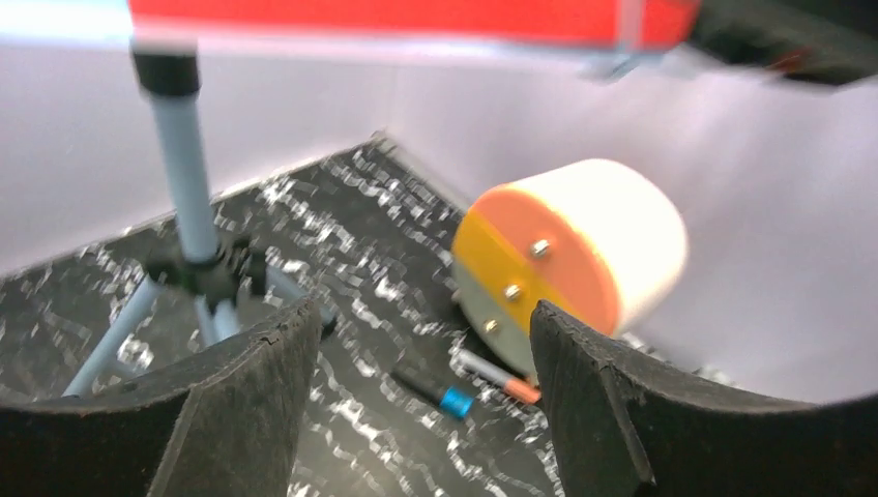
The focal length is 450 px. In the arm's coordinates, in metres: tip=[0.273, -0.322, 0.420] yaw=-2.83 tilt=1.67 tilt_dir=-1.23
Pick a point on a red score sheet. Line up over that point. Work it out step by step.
Red score sheet: at (572, 23)
Spot straight below the gripper: below the image
Error right in the image ≈ 0.038 m
Error up in the image ≈ 0.089 m
Image right, in the arm's axes = (cos(yaw), sin(yaw)) = (cos(-2.83), sin(-2.83)) = (-0.952, -0.307)
Image up, in the arm's axes = (-sin(yaw), cos(yaw)) = (0.307, -0.952)
Move = error right · image right + error up · image up = 0.038 · (-0.952, -0.307) + 0.089 · (0.307, -0.952) = (-0.009, -0.096) m
New position = tip + move = (0.273, -0.322) + (-0.009, -0.096) = (0.264, -0.418) m
Length of the move = √((-0.009)² + (-0.096)²) = 0.096 m
Lined up before the move (within 0.02 m)? 0.096 ≥ 0.02, so no
